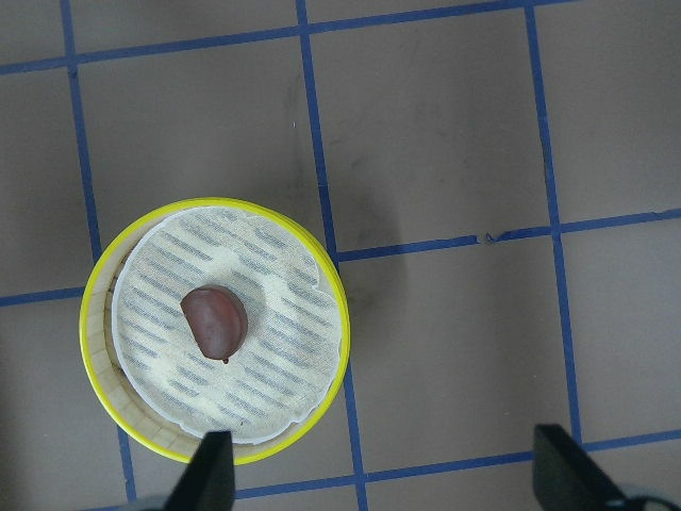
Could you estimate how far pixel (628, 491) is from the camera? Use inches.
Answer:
Looks like 21 in.
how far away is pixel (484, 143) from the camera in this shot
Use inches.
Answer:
Maybe 20 in.
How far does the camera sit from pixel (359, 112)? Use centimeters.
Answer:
That's 51 cm.
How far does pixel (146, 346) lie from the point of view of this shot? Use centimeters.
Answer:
Estimated at 44 cm.
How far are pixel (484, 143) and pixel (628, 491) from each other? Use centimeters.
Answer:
41 cm
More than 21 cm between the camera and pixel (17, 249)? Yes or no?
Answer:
yes
